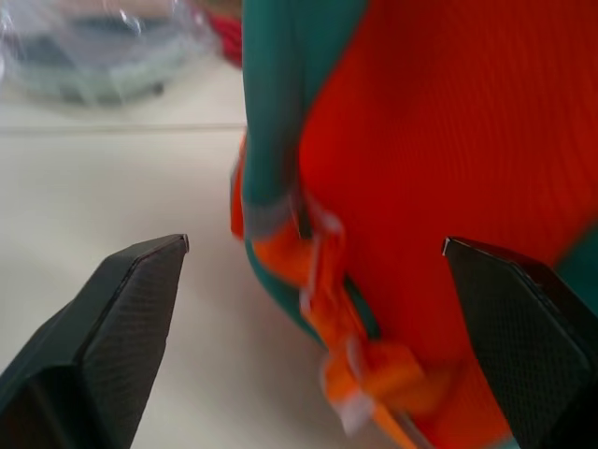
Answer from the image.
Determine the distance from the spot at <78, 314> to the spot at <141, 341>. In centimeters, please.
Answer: I'd say 1.5 centimeters.
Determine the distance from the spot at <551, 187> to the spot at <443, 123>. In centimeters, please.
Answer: I'd say 3.4 centimeters.
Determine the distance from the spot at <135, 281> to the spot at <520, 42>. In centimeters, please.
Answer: I'd say 10.0 centimeters.
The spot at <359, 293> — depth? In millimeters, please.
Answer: 155 millimeters, roughly.
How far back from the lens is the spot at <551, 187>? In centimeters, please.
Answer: 8.9 centimeters, roughly.
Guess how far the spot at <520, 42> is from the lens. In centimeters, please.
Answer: Around 8.5 centimeters.
